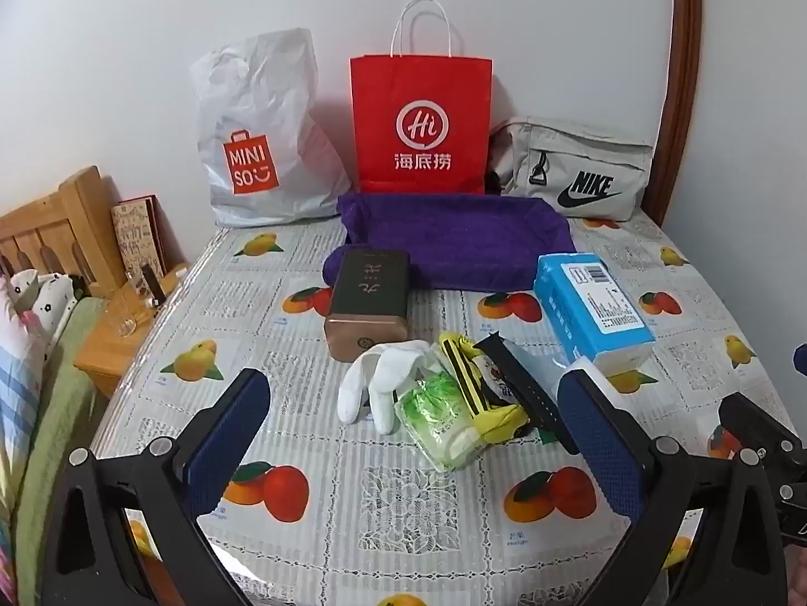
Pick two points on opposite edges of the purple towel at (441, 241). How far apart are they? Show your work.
Real span ≈ 34.0 cm
Edges: (345, 237), (575, 247)
Span in the image = √((575 − 345)² + (247 − 237)²) = 230 px
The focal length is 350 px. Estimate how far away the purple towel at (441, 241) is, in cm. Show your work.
Distance from the camera = focal length × real span ÷ span in the image = 350 × 34.0 ÷ 230 = 51.7 cm
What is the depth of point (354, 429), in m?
0.289
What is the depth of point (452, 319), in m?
0.407
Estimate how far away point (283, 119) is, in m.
0.444
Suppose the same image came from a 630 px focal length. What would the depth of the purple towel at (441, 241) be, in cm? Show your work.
Distance from the camera = focal length × real span ÷ span in the image = 630 × 34.0 ÷ 230 = 93.1 cm
